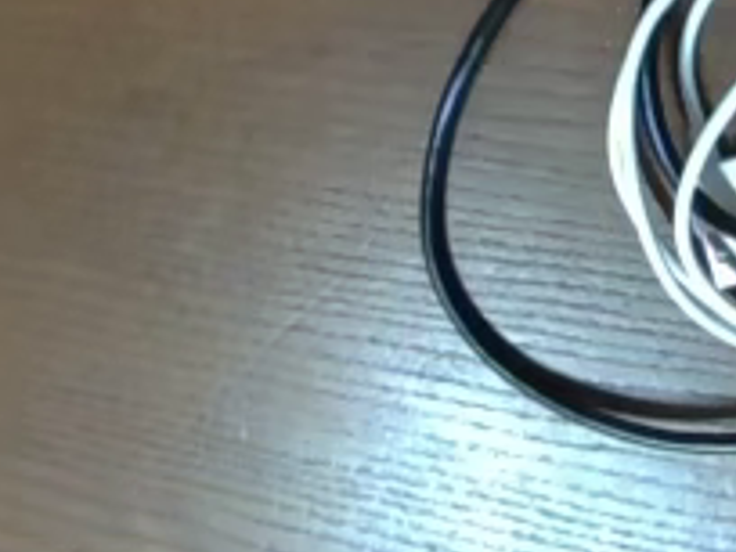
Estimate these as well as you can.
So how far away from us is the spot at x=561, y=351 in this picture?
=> 25.8 cm.
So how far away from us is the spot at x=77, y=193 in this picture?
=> 28.9 cm.
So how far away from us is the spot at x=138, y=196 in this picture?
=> 28.3 cm.
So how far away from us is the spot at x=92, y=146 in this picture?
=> 28.4 cm.
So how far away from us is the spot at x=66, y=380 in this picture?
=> 30.5 cm.
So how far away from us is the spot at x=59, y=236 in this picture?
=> 29.4 cm.
